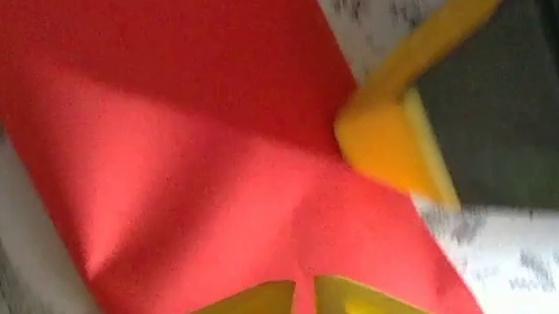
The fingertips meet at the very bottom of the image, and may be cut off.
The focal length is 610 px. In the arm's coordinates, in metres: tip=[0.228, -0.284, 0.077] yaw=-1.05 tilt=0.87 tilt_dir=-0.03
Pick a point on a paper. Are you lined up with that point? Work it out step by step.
Paper: at (136, 11)
Going straight down, the gripper lands at: (170, 288)
Offset right in the image ≈ -0.013 m
Offset up in the image ≈ 0.067 m
Image right, in the arm's axes = (cos(yaw), sin(yaw)) = (cos(-1.05), sin(-1.05)) = (0.498, -0.867)
Image up, in the arm's axes = (-sin(yaw), cos(yaw)) = (0.867, 0.498)
Move = offset right × image right + offset up × image up = -0.013 × (0.498, -0.867) + 0.067 × (0.867, 0.498) = (0.052, 0.045) m
Target = tip + move = (0.228, -0.284) + (0.052, 0.045) = (0.280, -0.239) m
Distance to move = √(0.052² + 0.045²) = 0.069 m
Lined up (within 0.02 m)? 0.069 ≥ 0.02, so no
